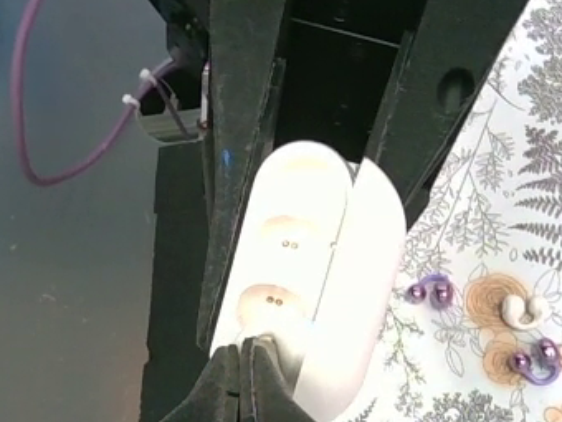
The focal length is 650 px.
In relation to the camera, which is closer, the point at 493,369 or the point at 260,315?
the point at 260,315

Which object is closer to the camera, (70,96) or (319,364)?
(319,364)

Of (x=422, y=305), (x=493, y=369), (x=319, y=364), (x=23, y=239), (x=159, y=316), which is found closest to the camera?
(x=319, y=364)

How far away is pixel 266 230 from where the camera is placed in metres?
0.157

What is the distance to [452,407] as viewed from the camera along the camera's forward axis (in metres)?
0.402

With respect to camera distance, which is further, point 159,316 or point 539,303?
point 159,316

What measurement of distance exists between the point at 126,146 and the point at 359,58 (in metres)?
0.410

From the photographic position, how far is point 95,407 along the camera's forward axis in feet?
1.498

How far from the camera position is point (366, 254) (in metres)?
0.140

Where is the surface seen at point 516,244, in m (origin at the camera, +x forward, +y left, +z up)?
(0.445, -0.158, -0.023)

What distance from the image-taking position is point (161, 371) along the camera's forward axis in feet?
1.501

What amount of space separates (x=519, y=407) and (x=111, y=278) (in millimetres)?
309

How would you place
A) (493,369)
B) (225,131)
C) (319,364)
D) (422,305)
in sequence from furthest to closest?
(422,305) > (493,369) > (225,131) > (319,364)

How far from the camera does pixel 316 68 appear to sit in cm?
19.2

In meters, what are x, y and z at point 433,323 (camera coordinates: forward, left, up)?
(0.431, -0.101, -0.075)

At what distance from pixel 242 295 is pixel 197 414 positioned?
61 millimetres

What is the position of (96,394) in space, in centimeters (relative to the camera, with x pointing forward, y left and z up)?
(46.1, 13.6, -13.5)

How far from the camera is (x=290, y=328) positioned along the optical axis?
14.7 cm

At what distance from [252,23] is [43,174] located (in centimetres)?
46.5

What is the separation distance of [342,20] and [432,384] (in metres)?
0.294

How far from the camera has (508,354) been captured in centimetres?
41.1

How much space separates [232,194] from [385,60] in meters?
0.059

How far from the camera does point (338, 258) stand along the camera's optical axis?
145mm
